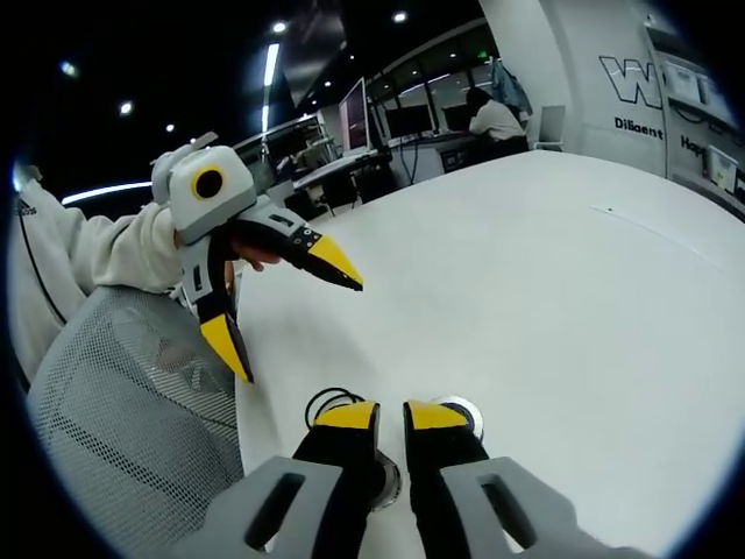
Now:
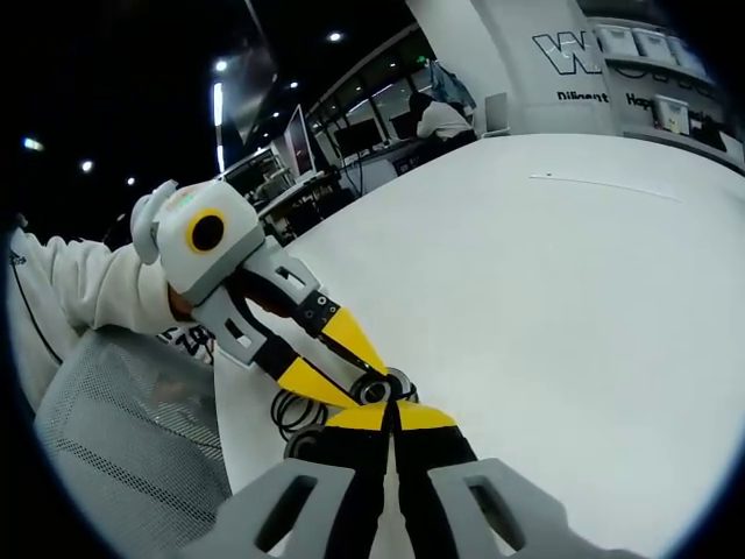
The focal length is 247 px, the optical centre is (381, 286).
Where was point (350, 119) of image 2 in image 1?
[402, 101]
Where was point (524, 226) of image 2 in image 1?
[583, 259]
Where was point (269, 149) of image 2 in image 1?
[315, 117]
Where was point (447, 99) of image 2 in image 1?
[505, 100]
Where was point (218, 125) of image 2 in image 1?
[267, 85]
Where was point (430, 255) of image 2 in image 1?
[489, 267]
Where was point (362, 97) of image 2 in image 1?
[417, 81]
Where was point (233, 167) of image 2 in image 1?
[275, 128]
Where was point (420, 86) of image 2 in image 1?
[478, 81]
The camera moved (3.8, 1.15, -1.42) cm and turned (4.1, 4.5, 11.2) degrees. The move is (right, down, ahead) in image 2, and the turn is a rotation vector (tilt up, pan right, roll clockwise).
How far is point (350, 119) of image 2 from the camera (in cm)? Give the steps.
Match in image 1: (402, 101)
Lens distortion: too large to triangulate
Estimated depth: about 360.5 cm
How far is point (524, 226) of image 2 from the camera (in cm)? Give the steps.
Match in image 1: (583, 259)
Lens distortion: too large to triangulate
Estimated depth: about 24.3 cm
